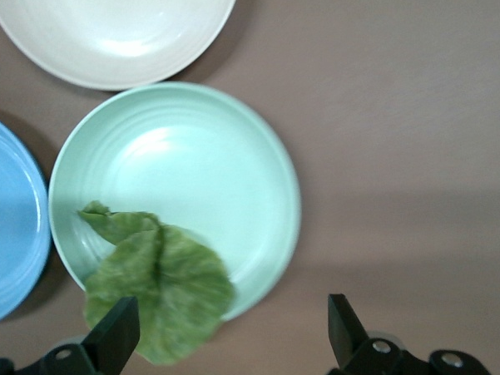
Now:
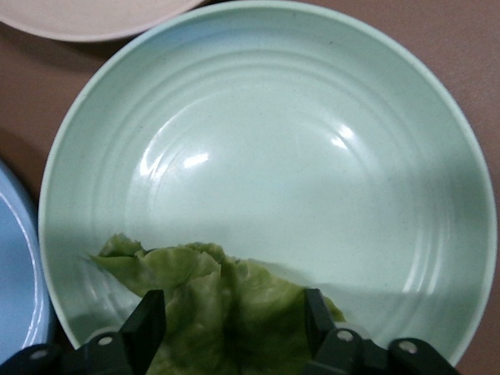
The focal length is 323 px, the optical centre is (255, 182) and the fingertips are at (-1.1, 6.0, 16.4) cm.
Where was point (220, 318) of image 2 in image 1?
[152, 255]
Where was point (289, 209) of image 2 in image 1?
[199, 199]
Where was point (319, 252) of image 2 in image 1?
[212, 226]
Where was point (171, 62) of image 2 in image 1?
[141, 105]
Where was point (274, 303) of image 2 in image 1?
[183, 250]
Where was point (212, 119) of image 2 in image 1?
[162, 139]
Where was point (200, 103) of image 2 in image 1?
[156, 129]
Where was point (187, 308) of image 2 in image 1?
[133, 246]
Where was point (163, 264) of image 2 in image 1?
[122, 221]
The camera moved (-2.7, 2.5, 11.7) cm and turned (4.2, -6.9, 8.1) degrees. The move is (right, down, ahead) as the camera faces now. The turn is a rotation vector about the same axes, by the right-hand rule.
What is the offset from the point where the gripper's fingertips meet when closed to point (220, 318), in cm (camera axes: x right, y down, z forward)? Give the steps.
Match in image 1: (152, 255)
Lens distortion: small
With the camera's turn undone = (152, 255) rotated by (-4.2, 6.9, -8.1) degrees = (204, 289)
Parallax in y = 289 - 318 = -29 px
Pixels from centre = 289 - 182 = 107 px
Depth = (focal length × move down - pixels from centre × move ahead) / parallax = (323 × 2.5 - 107 × 11.7) / (-29) = (807.5 - 1251.9) / (-29) = -444.4 / (-29) = 15.3 cm
Right of the camera = (x - centre x) × depth / focal length = (220 - 255) × 15.3 / 323 = -1.7 cm
Down from the camera = (y - centre y) × depth / focal length = (318 - 182) × 15.3 / 323 = 6.4 cm
From the fingertips = (right, down, depth) - fingertips = (-1.7, 6.4, 15.3) - (-1.1, 6.0, 16.4) = (-0.6, 0.4, -1.1) cm
Is that point where the fingertips would close? yes
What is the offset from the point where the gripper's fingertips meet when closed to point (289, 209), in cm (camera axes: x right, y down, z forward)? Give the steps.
Match in image 1: (199, 199)
Lens distortion: small
With the camera's turn undone = (199, 199) rotated by (-4.2, 6.9, -8.1) degrees = (243, 227)
Parallax in x = 243 - 289 = -46 px
Pixels from centre = 243 - 255 = -12 px
Depth = (focal length × move right - pixels from centre × move ahead) / parallax = (323 × (-2.7) - (-12) × 11.7) / (-46) = (-872.1 - (-140.4)) / (-46) = -731.7 / (-46) = 15.9 cm
Right of the camera = (x - centre x) × depth / focal length = (289 - 255) × 15.9 / 323 = 1.7 cm
Down from the camera = (y - centre y) × depth / focal length = (209 - 182) × 15.9 / 323 = 1.3 cm
From the fingertips = (right, down, depth) - fingertips = (1.7, 1.3, 15.9) - (-1.1, 6.0, 16.4) = (2.8, -4.7, -0.5) cm
Is that point where the fingertips would close? no
